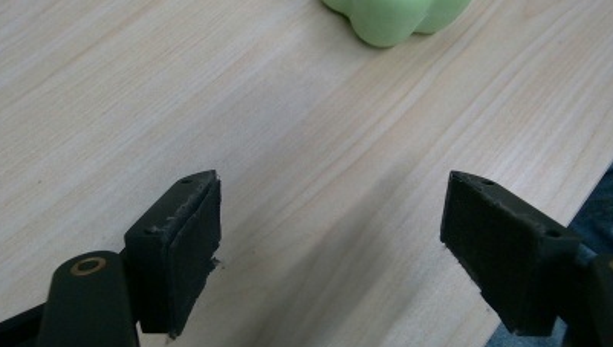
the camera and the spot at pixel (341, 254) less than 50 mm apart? no
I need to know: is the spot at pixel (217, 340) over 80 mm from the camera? yes
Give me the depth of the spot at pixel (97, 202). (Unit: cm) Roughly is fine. Approximately 12 cm.
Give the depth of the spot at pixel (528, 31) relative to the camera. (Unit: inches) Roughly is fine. 6 in from the camera.
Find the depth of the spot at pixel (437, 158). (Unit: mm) I'd estimate 137 mm.
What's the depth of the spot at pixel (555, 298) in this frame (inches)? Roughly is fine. 3 in or so.
